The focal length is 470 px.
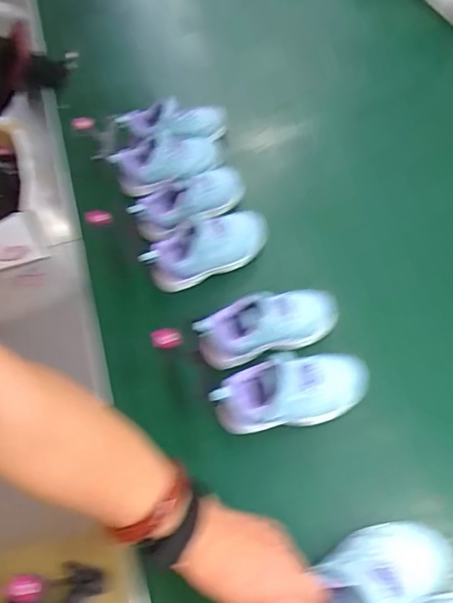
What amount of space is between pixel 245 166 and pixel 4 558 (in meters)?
0.620

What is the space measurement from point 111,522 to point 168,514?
0.134ft

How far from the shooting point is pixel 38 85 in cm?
86.0

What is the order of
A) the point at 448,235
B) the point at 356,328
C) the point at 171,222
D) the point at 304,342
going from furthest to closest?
the point at 356,328
the point at 448,235
the point at 171,222
the point at 304,342

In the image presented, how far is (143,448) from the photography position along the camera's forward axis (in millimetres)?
345

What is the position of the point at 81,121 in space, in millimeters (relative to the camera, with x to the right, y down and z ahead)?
(-215, -267, 705)

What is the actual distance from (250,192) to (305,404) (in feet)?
1.303

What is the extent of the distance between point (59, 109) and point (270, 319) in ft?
2.032

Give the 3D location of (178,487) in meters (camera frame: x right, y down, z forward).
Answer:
(-0.037, 0.144, 0.368)

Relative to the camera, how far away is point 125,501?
34.1 cm

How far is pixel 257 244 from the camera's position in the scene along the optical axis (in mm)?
627

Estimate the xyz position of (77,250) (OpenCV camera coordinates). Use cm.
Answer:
(-21.5, -7.3, 68.1)

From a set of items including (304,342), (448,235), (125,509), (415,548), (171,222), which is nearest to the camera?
(125,509)

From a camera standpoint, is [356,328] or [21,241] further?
[356,328]

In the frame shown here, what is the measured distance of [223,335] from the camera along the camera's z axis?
1.769 feet

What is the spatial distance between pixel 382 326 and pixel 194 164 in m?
0.412

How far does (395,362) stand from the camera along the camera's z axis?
80.7cm

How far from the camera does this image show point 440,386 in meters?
0.786

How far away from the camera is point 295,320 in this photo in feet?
1.797

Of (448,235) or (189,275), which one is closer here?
(189,275)

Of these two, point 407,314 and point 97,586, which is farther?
point 407,314

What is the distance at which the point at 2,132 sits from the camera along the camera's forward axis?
2.205ft

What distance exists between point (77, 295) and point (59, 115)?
39.3 centimetres
